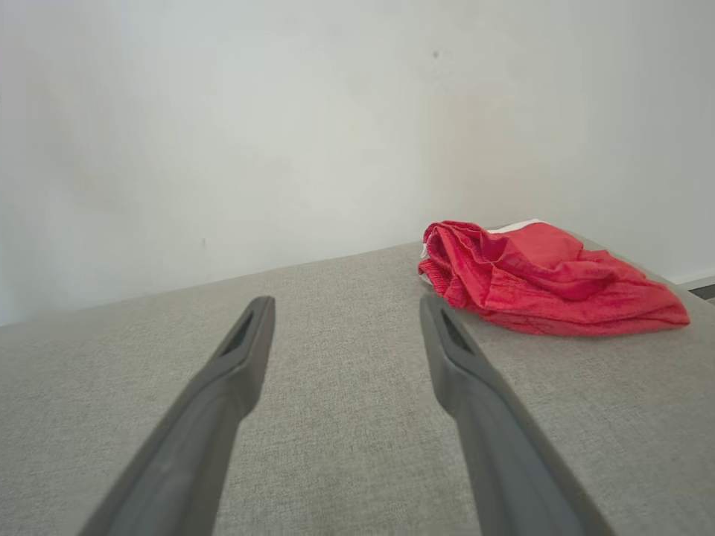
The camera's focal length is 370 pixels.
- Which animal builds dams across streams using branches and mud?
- Beavers build dams across streams using branches and mud.
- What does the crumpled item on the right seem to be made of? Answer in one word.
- Fabric
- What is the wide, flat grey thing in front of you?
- It is a flat surface covered in grey woven fabric.
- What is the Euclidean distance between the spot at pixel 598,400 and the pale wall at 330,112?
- Straight line: 459 millimetres.
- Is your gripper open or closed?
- My gripper is open, with a wide gap between its two fingers.
